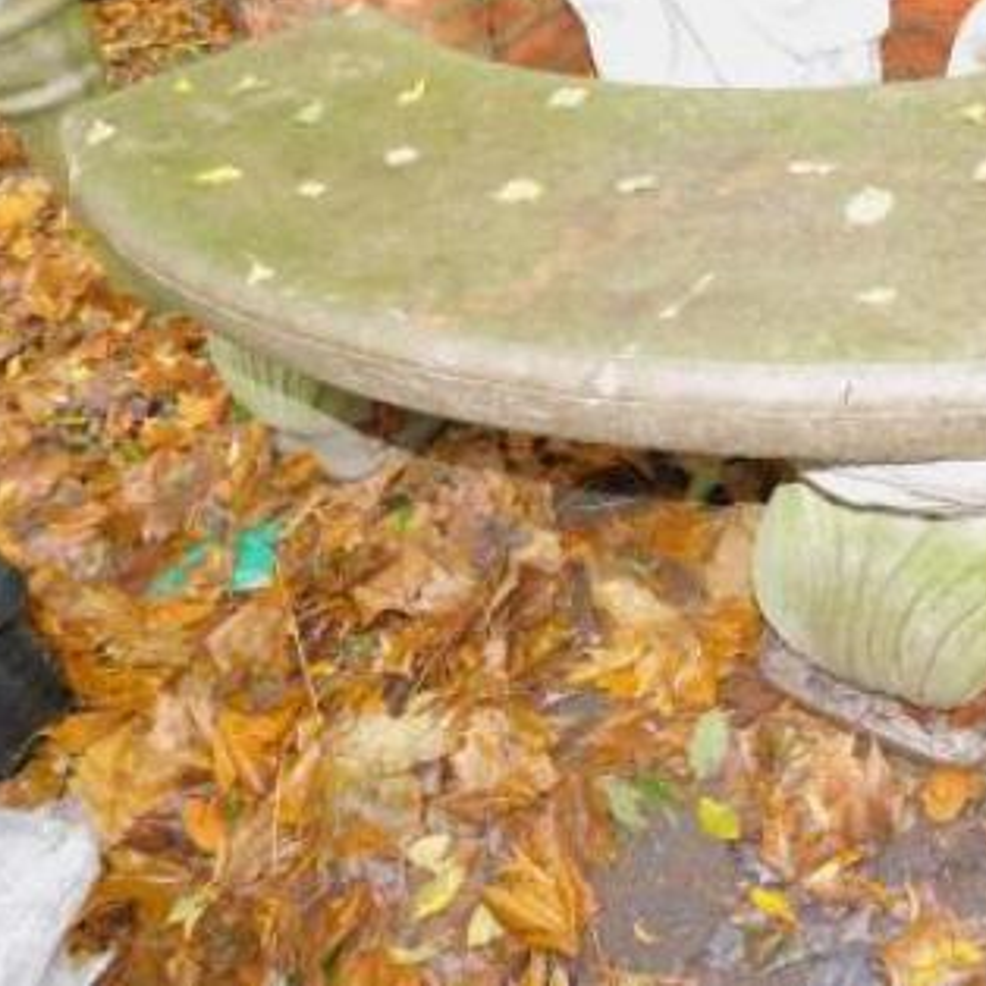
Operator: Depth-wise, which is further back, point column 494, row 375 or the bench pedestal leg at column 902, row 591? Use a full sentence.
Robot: Between the bench pedestal leg at column 902, row 591 and point column 494, row 375, the one that lies farther from the camera is the bench pedestal leg at column 902, row 591.
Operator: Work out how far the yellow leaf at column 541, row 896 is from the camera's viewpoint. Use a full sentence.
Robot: The yellow leaf at column 541, row 896 is at a depth of 131 cm.
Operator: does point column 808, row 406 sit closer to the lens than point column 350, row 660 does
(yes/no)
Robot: Yes.
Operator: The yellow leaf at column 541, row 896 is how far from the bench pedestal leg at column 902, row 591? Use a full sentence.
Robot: The distance of the bench pedestal leg at column 902, row 591 from the yellow leaf at column 541, row 896 is about 43 cm.
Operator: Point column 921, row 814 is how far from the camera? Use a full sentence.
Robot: Along the camera's viewing axis, point column 921, row 814 is 135 cm out.
